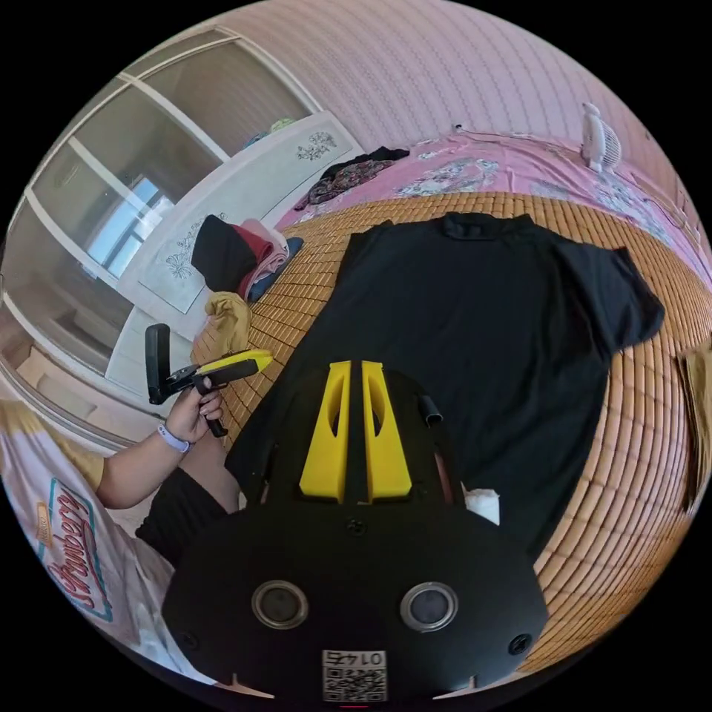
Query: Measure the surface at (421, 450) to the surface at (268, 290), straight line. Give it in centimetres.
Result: 65.8cm
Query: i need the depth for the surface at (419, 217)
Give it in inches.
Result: 16.1in
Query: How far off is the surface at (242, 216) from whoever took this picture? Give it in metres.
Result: 0.850m
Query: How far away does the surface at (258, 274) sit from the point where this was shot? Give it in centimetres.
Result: 55.6cm
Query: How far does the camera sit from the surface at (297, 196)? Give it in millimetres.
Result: 1000mm
